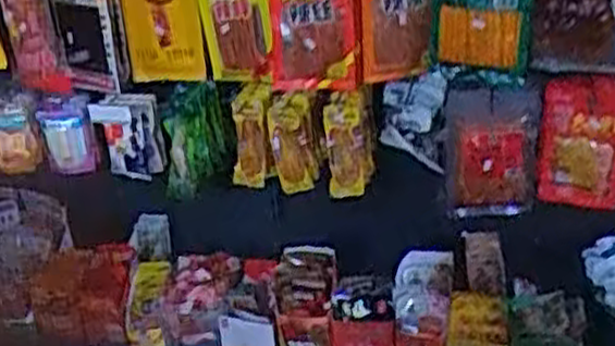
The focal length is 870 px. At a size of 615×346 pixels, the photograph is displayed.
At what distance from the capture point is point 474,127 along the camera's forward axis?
164.9cm

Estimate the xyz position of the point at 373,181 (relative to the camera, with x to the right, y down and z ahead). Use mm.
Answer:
(135, 17, 1778)

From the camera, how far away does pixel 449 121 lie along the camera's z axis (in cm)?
166.6

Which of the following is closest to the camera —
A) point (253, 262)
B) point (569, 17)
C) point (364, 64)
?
point (569, 17)

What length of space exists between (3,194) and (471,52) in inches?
45.13

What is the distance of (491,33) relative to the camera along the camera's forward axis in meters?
1.550

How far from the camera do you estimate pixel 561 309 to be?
1.743 metres

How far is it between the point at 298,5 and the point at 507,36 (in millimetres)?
367

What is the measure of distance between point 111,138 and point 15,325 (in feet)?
1.729

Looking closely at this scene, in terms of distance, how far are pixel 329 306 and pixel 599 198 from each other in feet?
1.853

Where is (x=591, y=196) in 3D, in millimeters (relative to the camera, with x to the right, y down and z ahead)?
(547, 46, 1708)

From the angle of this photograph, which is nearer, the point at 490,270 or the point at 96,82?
the point at 96,82

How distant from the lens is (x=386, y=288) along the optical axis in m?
1.812

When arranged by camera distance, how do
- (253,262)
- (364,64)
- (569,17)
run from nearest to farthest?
(569,17)
(364,64)
(253,262)

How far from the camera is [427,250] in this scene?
1.799 meters

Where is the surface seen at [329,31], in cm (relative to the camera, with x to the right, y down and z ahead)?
(3.9, -25.9, 159.9)

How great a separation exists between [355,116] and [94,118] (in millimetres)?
541

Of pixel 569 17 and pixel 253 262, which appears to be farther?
pixel 253 262

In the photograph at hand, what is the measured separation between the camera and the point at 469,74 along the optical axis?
1.591m

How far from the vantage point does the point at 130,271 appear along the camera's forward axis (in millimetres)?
1945

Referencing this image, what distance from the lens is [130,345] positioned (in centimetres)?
192.6

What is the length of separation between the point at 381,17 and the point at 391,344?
655 millimetres

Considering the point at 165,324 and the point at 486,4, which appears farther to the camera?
the point at 165,324
